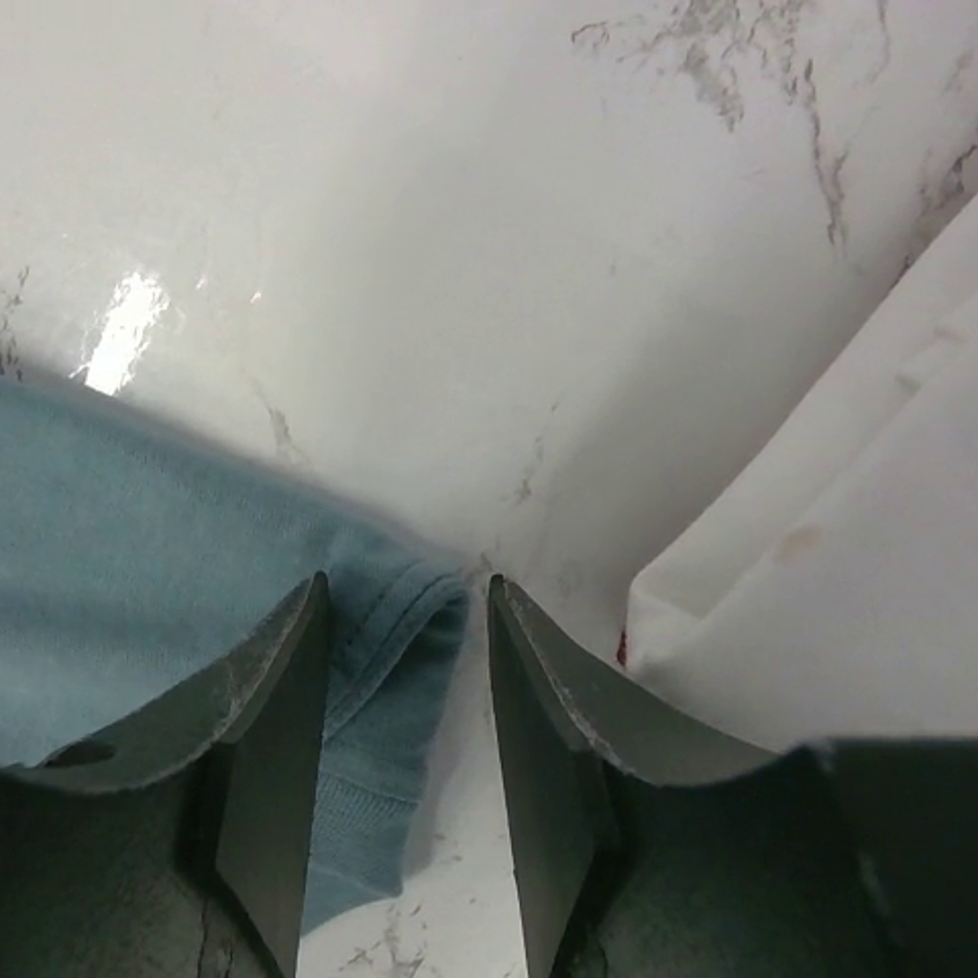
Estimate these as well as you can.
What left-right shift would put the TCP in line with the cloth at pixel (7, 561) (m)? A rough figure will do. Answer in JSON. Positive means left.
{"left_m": 0.08}
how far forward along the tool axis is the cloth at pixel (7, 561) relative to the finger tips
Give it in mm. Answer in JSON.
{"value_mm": 14}
